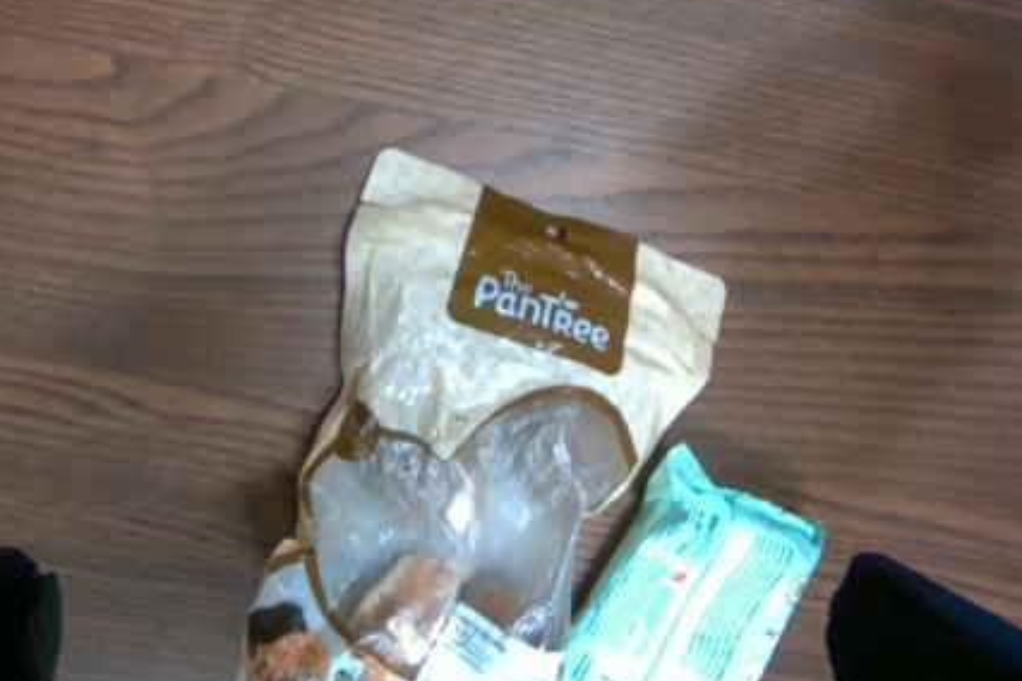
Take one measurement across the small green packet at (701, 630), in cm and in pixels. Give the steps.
Physical size: about 7.4 cm
Edges: (603, 578), (766, 665)
Apparent size = sqrt((766 - 603)^2 + (665 - 578)^2) = 185 px
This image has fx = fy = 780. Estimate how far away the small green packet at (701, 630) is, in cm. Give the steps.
Depth = focal length * physical size / apparent size = 780 * 7.4 / 185 = 31.2 cm
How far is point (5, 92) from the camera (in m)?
0.30
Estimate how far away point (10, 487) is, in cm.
30.4
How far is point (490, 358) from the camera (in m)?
0.28
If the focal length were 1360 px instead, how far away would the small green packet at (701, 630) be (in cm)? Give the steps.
Depth = focal length * physical size / apparent size = 1360 * 7.4 / 185 = 54.4 cm
